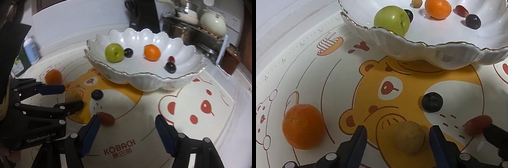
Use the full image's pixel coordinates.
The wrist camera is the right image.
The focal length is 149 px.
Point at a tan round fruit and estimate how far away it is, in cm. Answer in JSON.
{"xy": [409, 137], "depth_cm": 11.4}
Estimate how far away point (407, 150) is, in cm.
11.6
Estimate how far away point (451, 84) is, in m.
0.17
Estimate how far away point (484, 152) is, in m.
0.12
